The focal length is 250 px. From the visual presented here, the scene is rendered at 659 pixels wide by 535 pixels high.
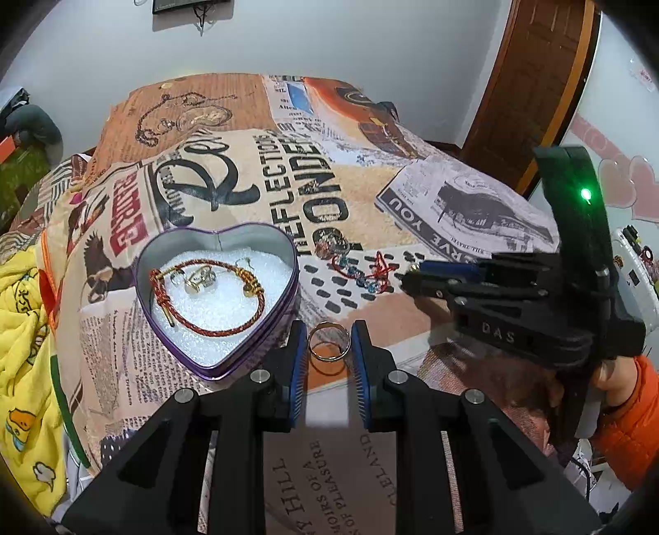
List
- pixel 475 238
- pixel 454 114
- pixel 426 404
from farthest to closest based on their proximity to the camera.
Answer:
pixel 454 114 > pixel 475 238 > pixel 426 404

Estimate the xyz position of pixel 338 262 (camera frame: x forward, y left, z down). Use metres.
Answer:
(0.202, -0.007, -0.002)

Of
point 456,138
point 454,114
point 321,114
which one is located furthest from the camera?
point 456,138

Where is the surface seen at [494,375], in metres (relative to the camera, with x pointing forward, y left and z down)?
(0.155, -0.129, 0.086)

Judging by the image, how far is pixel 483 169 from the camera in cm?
169.9

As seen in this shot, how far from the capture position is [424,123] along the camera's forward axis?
166.4cm

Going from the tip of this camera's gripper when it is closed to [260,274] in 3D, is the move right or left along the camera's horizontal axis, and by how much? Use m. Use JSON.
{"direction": "left", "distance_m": 0.042}

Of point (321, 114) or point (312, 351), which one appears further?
point (321, 114)

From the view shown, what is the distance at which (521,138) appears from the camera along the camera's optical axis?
4.152ft

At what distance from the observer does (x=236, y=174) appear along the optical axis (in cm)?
22.6

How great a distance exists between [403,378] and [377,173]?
0.246 m

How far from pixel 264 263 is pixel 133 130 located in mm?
507

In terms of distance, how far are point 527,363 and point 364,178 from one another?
0.248m

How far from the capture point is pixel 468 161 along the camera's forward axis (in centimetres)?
184.1

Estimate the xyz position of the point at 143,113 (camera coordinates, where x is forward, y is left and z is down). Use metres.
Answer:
(0.378, 0.426, -0.347)

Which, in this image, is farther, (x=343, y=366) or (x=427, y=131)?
(x=427, y=131)

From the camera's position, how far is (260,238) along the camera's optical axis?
0.163 meters

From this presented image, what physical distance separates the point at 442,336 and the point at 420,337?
20mm

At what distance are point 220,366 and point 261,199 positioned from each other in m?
0.163

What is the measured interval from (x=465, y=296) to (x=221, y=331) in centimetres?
14.0

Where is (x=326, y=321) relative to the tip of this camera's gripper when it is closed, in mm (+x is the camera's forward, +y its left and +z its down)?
(33, 2, 2)

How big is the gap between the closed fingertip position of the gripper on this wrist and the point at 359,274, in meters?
0.078

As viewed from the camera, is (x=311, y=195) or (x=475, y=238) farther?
(x=475, y=238)

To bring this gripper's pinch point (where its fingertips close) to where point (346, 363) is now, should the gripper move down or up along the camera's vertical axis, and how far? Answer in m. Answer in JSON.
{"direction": "down", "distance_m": 0.025}

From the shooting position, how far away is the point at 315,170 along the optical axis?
0.812 ft

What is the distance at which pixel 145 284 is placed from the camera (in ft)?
0.391

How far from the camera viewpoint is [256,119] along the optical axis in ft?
1.518
